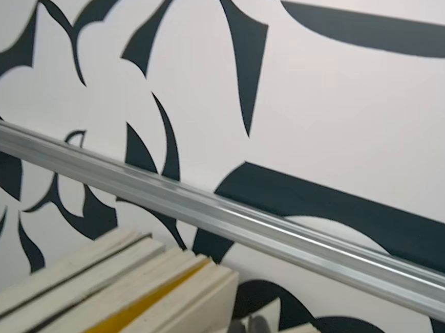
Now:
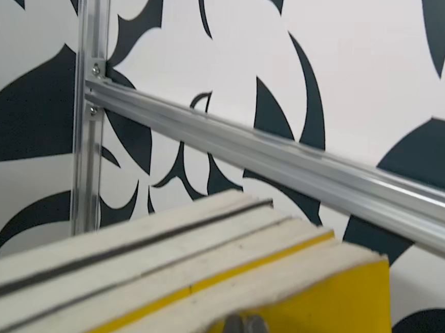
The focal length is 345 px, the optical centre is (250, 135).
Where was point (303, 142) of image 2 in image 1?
[164, 175]
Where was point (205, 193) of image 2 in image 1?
[81, 215]
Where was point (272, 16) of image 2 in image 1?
[138, 78]
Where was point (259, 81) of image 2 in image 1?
[129, 126]
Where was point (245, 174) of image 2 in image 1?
[117, 199]
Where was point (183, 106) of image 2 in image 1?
[57, 140]
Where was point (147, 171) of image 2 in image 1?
[17, 198]
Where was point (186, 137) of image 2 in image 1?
[60, 169]
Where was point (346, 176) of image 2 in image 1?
[197, 203]
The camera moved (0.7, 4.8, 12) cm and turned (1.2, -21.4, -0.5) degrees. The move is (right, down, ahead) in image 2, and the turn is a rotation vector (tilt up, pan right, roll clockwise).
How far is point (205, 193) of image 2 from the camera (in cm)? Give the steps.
In image 1: (81, 215)
Lens distortion: small, but non-square pixels can throw off triangulation
Estimated depth ≈ 41.2 cm
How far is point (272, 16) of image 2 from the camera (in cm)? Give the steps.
In image 1: (138, 78)
Lens distortion: small, but non-square pixels can throw off triangulation
Estimated depth ≈ 32.6 cm
